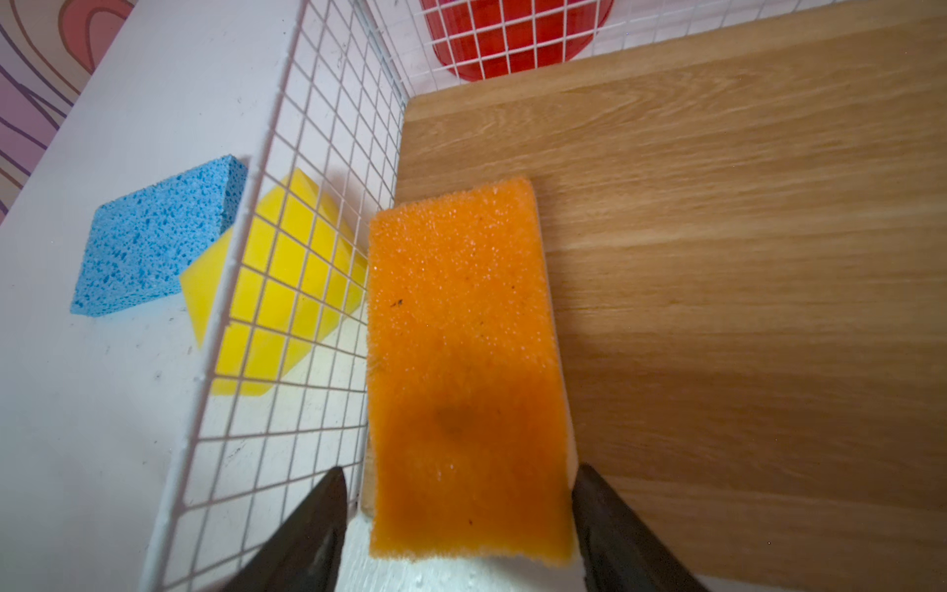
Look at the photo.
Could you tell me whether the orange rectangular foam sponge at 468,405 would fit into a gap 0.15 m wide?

yes

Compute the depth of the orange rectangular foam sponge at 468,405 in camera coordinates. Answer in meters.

0.105

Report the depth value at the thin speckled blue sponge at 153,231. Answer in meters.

0.211

